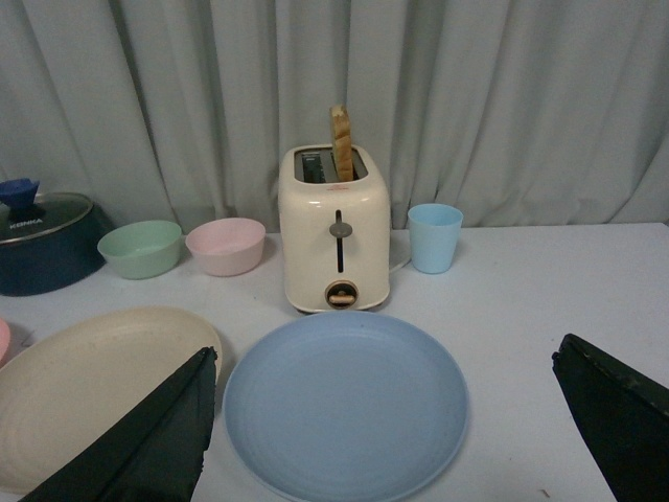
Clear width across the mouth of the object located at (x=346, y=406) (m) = 0.21
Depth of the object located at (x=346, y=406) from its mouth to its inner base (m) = 0.02
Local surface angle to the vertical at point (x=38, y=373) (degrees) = 69
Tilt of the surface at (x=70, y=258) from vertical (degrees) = 6
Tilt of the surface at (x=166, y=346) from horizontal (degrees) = 5
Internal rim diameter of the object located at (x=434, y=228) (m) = 0.06
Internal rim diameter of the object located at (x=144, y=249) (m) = 0.10
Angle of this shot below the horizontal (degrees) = 30
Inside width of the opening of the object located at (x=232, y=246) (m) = 0.10
